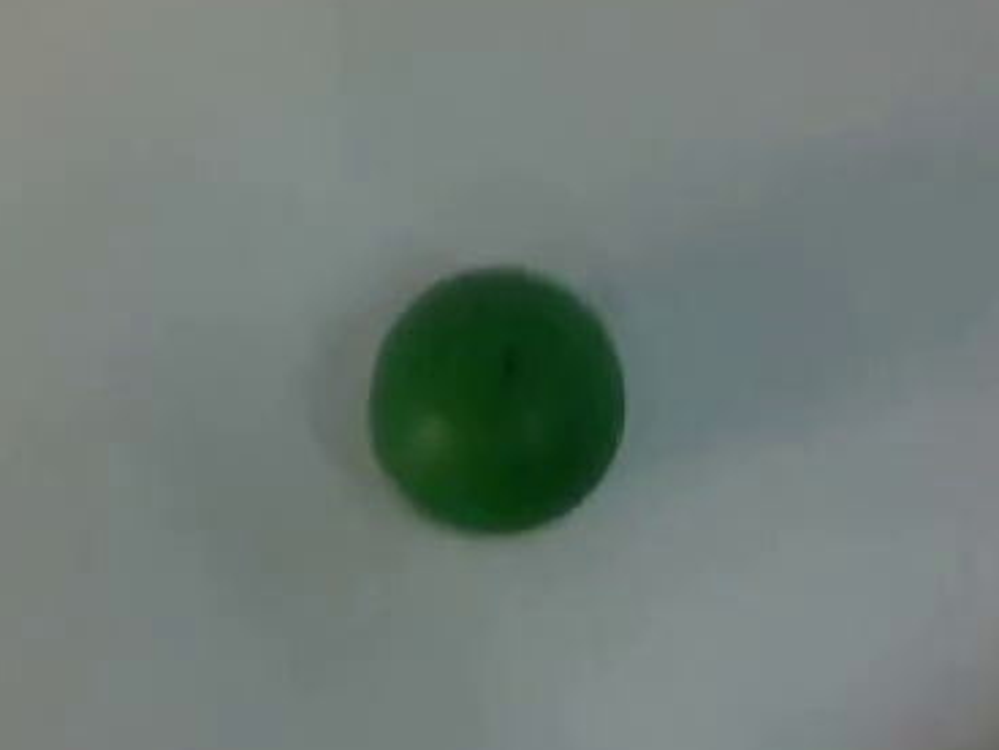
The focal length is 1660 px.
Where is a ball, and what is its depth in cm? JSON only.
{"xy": [492, 398], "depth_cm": 26.2}
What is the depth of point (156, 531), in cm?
29.7
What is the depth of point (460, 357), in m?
0.265
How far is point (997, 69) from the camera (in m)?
0.324
